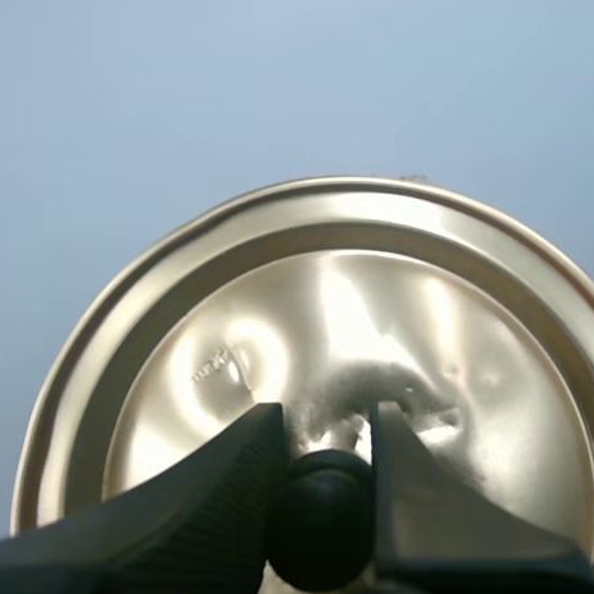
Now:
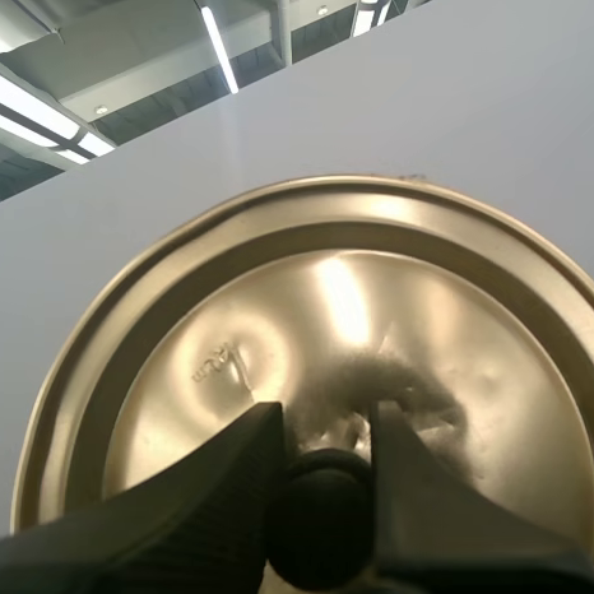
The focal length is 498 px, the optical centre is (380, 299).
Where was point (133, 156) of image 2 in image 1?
out of view
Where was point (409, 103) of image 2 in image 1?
out of view
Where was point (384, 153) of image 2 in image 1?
out of view
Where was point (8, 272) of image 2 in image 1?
out of view
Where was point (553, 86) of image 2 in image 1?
out of view
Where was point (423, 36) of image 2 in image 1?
out of view
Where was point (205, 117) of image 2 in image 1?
out of view
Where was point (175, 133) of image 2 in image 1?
out of view
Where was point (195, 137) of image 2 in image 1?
out of view
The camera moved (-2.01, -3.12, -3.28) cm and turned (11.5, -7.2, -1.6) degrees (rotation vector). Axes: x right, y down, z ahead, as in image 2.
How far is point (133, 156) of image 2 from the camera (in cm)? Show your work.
In image 1: out of view, so can't triangulate
Estimated depth ≈ 26.1 cm
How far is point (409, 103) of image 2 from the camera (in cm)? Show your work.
In image 1: out of view, so can't triangulate
Estimated depth ≈ 27.8 cm
